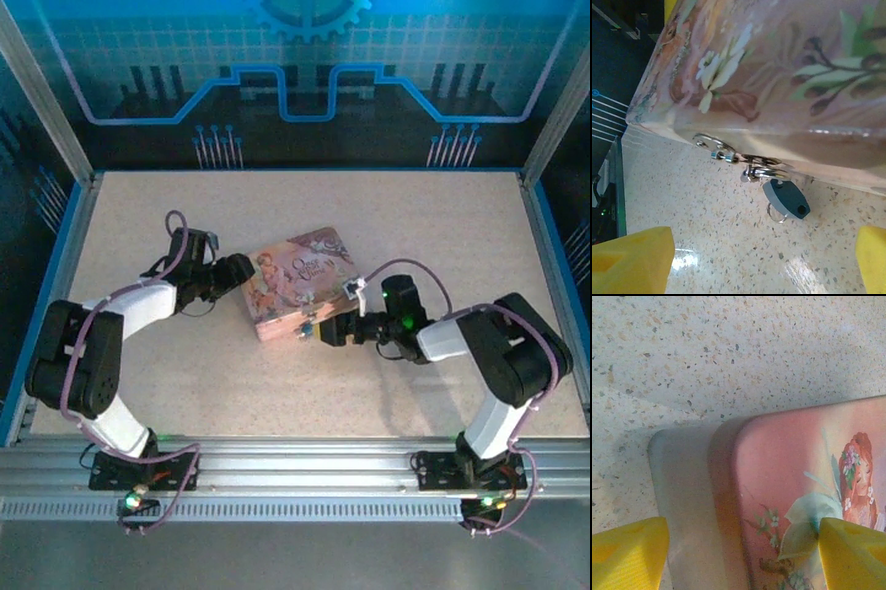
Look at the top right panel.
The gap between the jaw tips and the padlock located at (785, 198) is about 4 centimeters.
